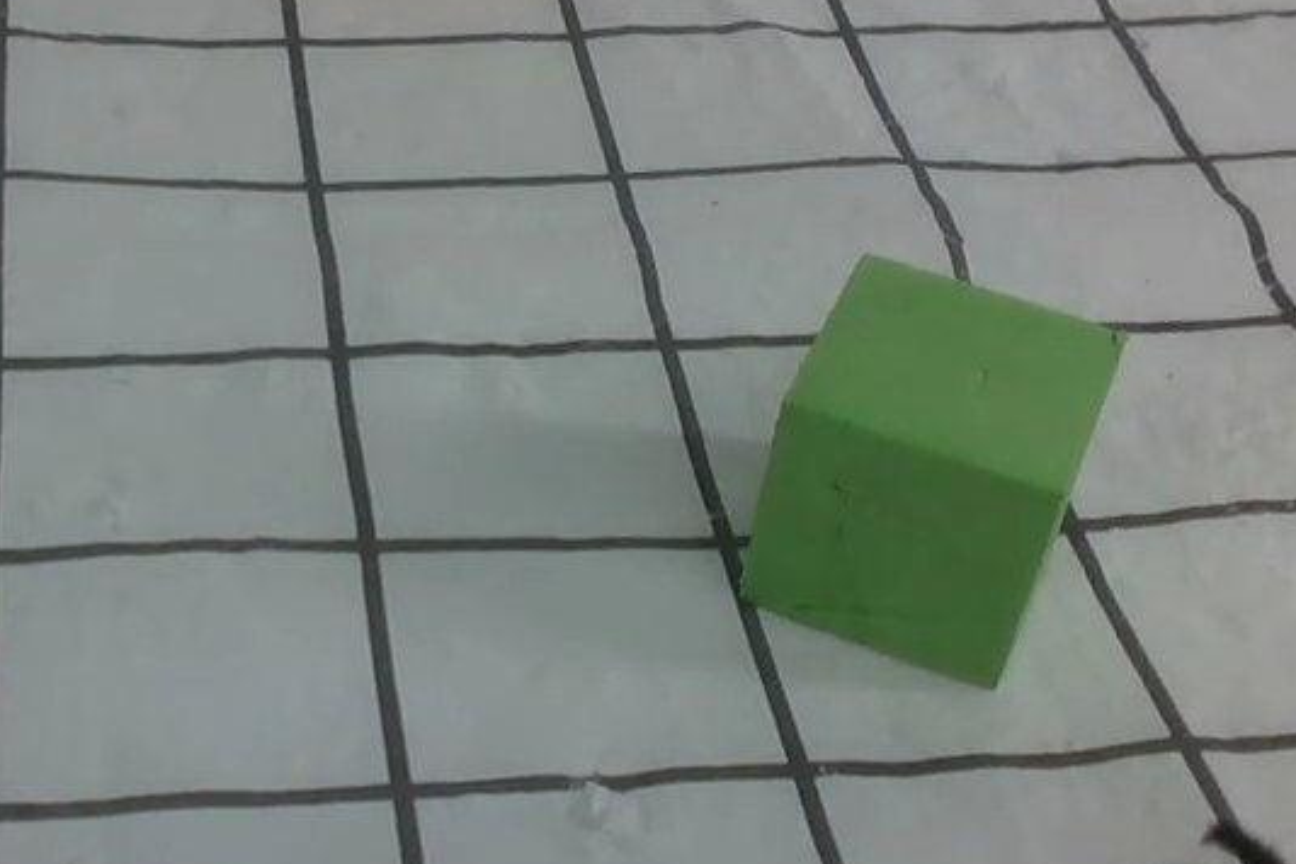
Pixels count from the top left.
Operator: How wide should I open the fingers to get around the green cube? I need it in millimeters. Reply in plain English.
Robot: Roughly 36mm.
